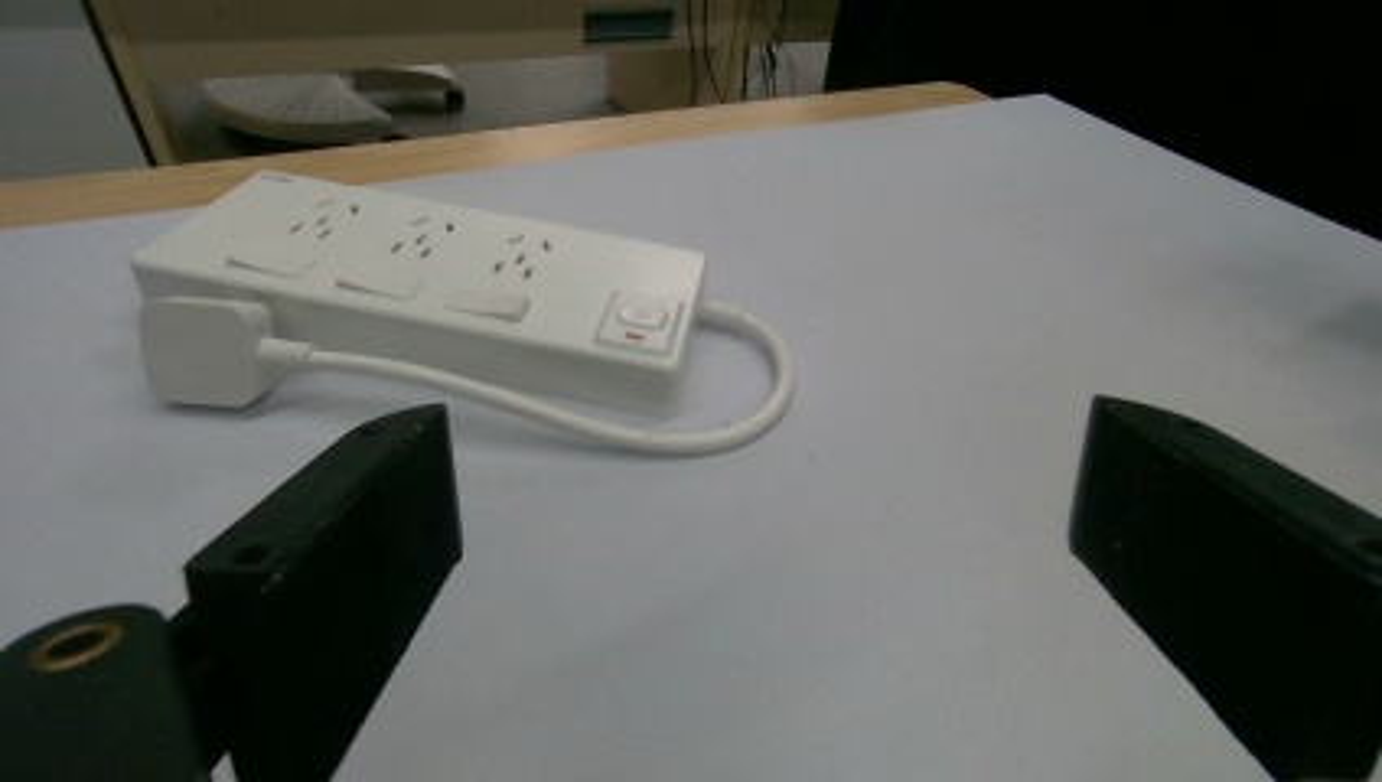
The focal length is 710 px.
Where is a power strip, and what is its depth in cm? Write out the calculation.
Position in the image: (529, 304)
Edges: (162, 234), (690, 336)
Size in pixels = √((690 - 162)² + (336 - 234)²) = 538 px
True size ≈ 21.4 cm
Depth = focal length · true size / size in pixels = 710 · 21.4 / 538 = 28.2 cm
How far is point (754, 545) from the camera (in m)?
0.234
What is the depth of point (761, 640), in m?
0.209
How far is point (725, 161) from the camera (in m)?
0.461
